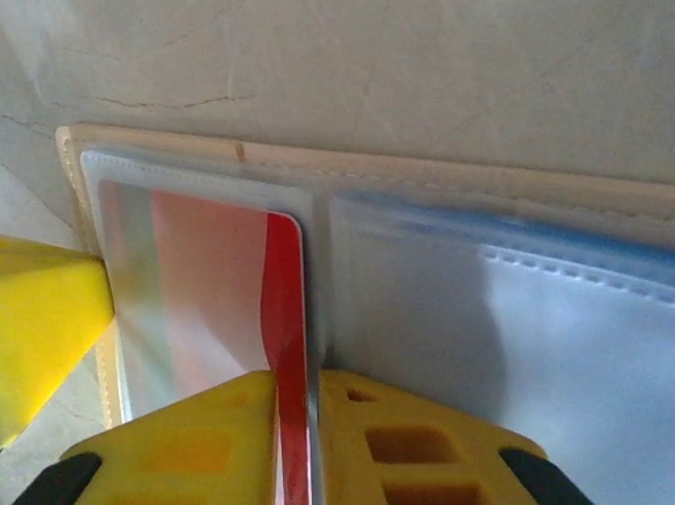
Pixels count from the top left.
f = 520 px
the red card at pixel (x=219, y=283) left/right of gripper ... left
Up or down in image to aim the gripper at the red card at pixel (x=219, y=283) ... up
forward distance from the gripper tips along the gripper's pointing direction to the red card at pixel (x=219, y=283) ... 1.6 centimeters
